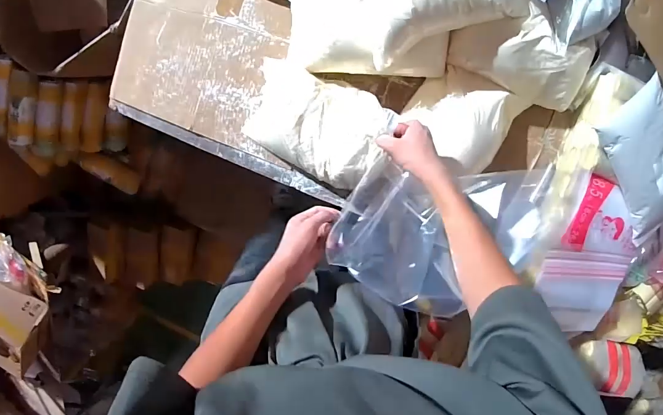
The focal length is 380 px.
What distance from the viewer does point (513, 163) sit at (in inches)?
28.01

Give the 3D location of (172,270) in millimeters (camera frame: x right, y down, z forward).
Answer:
(-678, 291, 1535)

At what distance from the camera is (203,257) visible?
1653 millimetres

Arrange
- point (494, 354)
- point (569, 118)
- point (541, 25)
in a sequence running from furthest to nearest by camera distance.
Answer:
point (569, 118) > point (541, 25) > point (494, 354)

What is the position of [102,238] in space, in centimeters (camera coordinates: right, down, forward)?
(-88.8, 15.0, 129.5)

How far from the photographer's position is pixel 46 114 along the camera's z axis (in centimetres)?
84.0

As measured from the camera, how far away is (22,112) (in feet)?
2.56

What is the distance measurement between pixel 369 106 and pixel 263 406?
452 millimetres

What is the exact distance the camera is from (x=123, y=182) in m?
1.19

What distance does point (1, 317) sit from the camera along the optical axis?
32.16 inches

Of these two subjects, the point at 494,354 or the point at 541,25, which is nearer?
the point at 494,354

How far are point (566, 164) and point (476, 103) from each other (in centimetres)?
25.1

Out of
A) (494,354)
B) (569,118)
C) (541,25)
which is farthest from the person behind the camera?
(569,118)

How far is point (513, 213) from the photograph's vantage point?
2.400ft

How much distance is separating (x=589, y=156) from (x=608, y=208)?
0.11 meters

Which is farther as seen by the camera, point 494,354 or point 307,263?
point 307,263

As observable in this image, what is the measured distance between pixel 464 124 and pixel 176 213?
4.356 ft

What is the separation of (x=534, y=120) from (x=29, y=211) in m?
1.68

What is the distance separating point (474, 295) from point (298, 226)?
0.830 ft

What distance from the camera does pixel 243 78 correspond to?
690 mm

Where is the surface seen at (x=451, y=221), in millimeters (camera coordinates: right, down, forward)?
(153, 20, 468)

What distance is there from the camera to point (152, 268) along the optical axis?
145.6 cm
